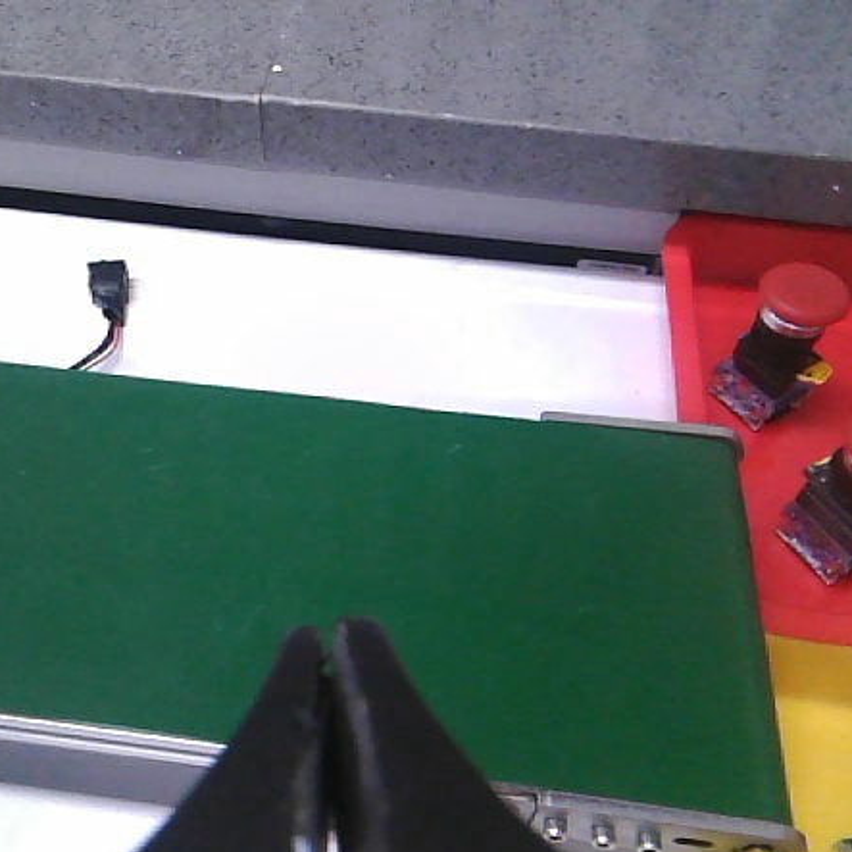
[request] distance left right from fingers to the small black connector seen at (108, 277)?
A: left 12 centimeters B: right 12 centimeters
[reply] A: left 12 centimeters
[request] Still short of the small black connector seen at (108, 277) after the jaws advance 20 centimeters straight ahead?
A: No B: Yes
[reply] B: Yes
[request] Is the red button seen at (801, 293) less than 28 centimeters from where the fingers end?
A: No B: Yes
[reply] A: No
